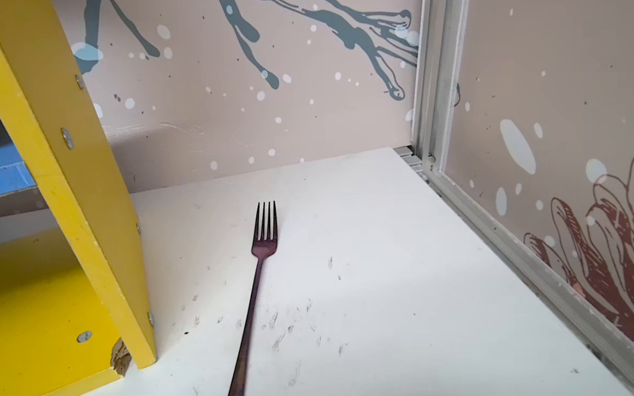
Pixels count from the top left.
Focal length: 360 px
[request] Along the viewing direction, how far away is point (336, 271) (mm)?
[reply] 304 mm.
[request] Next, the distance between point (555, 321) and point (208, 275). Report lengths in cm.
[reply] 26.8 cm.
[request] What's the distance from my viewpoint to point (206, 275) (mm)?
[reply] 308 mm.
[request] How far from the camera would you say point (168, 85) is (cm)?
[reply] 45.4 cm.
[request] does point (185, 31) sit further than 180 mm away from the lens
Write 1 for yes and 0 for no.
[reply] 1
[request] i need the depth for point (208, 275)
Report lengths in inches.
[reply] 12.1 in.
